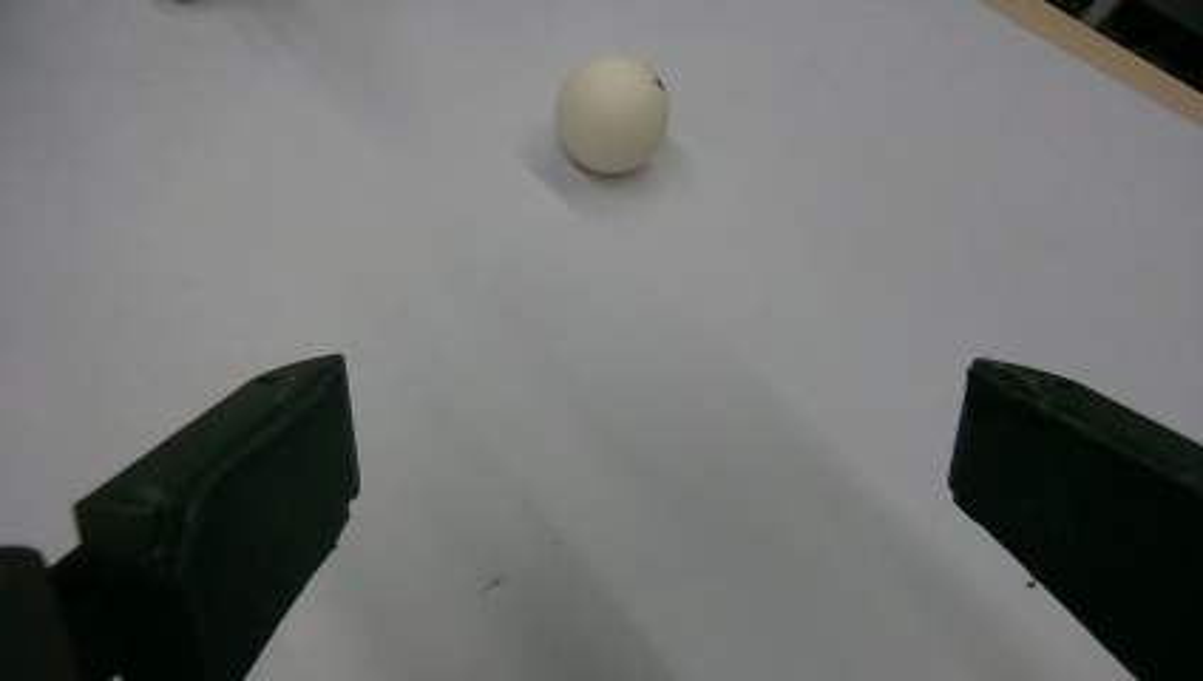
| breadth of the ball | 3.7 cm |
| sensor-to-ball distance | 20.1 cm |
